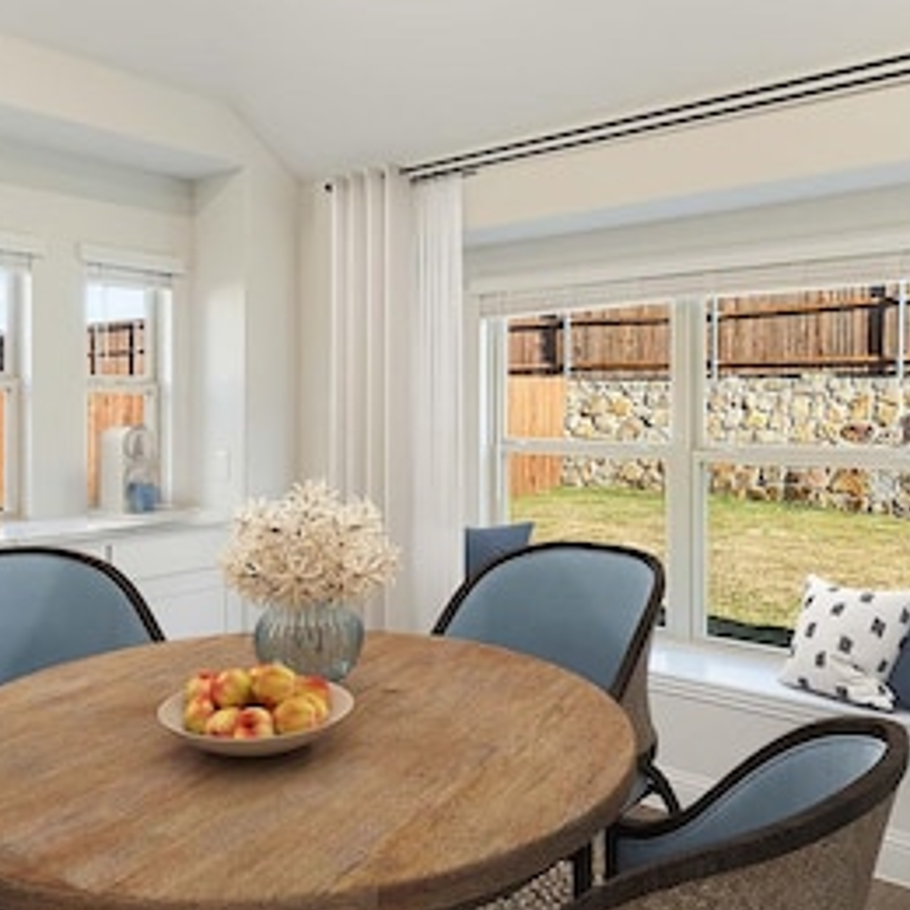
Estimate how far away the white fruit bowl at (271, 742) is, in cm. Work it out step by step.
Opposite edges: (156, 719), (354, 708)
Physical size ≈ 30.7 cm
Size in pixels = sqrt((354 - 156)^2 + (719 - 708)^2) = 198 px
Focal length ≈ 940 px
Distance = focal length * physical size / size in pixels = 940 * 30.7 / 198 = 145.7 cm
